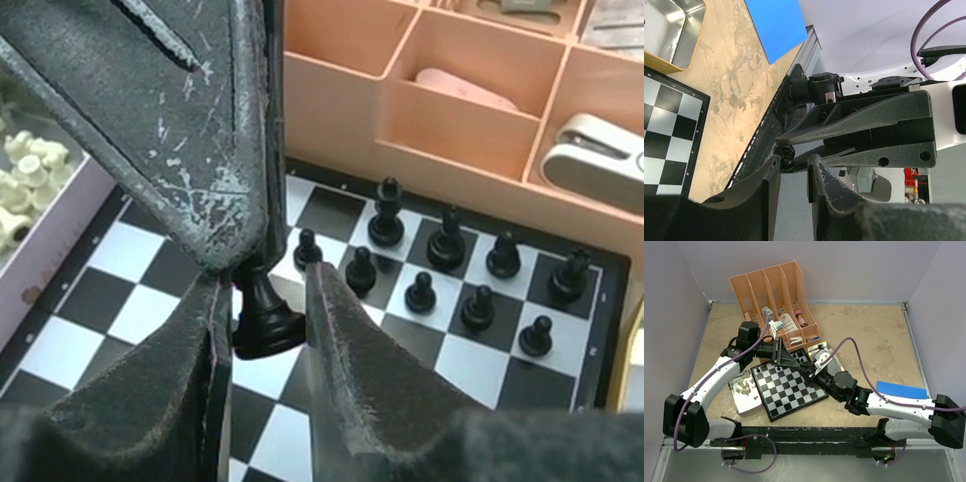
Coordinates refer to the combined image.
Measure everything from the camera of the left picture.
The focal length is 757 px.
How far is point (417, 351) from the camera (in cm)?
36.5
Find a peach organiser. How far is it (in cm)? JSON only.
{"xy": [639, 77], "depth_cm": 38.0}
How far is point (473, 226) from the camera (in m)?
0.407
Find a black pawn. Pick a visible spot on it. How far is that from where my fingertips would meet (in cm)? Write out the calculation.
Where the fingertips would meet: at (269, 278), depth ≈ 15.0 cm
Black pawn: at (268, 324), depth ≈ 13.4 cm
Ahead = object depth - fingertip depth = 13.4 - 15.0 = -1.6 cm
Right of the fingertips ≈ 0.0 cm
Down from the fingertips ≈ 0.7 cm
Straight-line distance = √(ahead² + right² + down²) = √((-1.6)² + 0.0² + 0.7²) = 1.7 cm
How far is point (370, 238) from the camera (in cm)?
40.4
